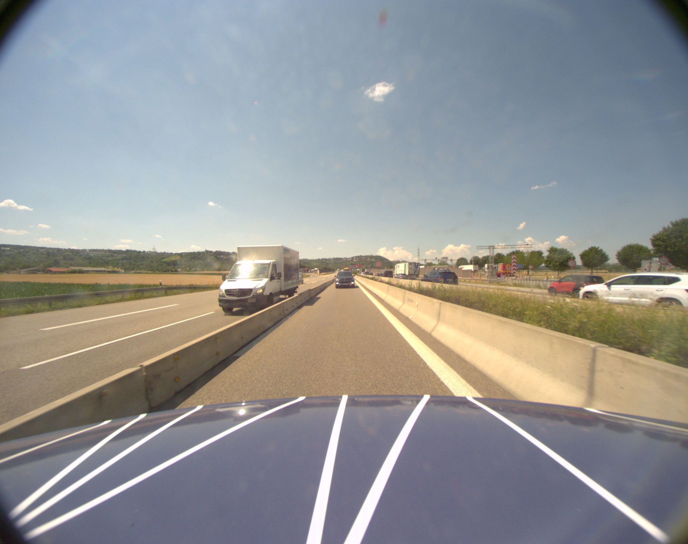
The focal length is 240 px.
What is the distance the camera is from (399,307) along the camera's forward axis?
9419 millimetres

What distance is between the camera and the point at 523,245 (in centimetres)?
4236

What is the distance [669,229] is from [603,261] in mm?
48602

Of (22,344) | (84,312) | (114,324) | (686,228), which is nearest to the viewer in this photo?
(22,344)

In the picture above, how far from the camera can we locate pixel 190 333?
7202 millimetres

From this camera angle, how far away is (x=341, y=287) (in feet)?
87.5

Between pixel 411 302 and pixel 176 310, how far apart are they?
11.5 m

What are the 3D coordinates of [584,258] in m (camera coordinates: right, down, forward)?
(79.26, -5.44, 79.96)

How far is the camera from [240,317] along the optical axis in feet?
32.6

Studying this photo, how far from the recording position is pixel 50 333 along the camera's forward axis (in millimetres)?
7758

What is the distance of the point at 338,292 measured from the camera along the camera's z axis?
19919 millimetres

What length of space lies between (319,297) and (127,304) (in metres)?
12.1

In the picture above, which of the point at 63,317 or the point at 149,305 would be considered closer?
the point at 63,317

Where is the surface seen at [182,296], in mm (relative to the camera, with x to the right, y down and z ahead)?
(-13813, 1815, 20476)

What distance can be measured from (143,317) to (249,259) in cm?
492

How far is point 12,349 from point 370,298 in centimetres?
1348

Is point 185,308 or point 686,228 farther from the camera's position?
point 686,228

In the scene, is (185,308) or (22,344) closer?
(22,344)

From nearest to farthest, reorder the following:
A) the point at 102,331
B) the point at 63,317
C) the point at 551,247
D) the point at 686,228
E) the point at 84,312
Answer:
the point at 102,331, the point at 63,317, the point at 84,312, the point at 686,228, the point at 551,247

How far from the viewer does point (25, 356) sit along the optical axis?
546 centimetres

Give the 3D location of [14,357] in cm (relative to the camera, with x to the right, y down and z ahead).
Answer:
(-740, 185, 540)

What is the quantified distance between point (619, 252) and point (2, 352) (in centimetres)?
10784

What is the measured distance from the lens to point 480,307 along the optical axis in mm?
6471
